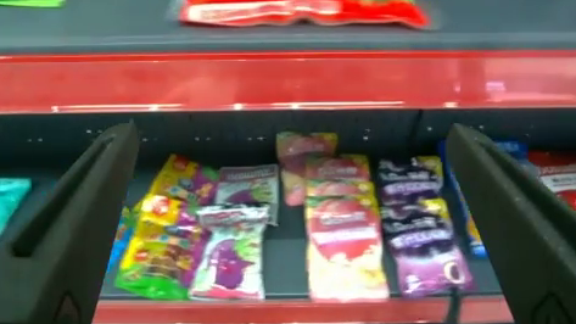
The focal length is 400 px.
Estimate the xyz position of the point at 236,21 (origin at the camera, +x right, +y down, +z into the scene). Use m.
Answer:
(-0.037, -0.100, 0.284)

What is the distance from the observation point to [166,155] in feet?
2.42

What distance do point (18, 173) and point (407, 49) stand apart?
0.71 m

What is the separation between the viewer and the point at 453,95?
286 mm

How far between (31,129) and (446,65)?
700 millimetres

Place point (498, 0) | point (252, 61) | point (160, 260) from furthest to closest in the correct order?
1. point (160, 260)
2. point (498, 0)
3. point (252, 61)

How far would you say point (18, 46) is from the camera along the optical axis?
26.4 cm

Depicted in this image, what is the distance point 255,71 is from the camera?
0.884ft

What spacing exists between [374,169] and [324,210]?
0.15 meters

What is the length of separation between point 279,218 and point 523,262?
573 mm

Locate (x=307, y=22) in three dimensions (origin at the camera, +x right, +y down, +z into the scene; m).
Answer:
(0.014, -0.100, 0.288)

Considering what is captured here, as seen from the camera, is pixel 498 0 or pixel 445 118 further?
pixel 445 118

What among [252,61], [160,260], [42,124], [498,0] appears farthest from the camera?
[42,124]

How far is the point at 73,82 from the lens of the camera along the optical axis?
0.27 metres

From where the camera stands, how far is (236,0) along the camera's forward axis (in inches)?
11.16

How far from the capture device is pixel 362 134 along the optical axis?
2.438 ft

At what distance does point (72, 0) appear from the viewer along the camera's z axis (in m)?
0.32

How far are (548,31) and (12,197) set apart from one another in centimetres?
75.8

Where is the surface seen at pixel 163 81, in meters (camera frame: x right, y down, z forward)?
(-0.084, -0.055, 0.268)

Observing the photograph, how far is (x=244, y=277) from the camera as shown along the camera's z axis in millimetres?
576

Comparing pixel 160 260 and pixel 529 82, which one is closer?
pixel 529 82

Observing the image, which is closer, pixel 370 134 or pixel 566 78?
pixel 566 78

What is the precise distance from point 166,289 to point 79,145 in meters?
0.34
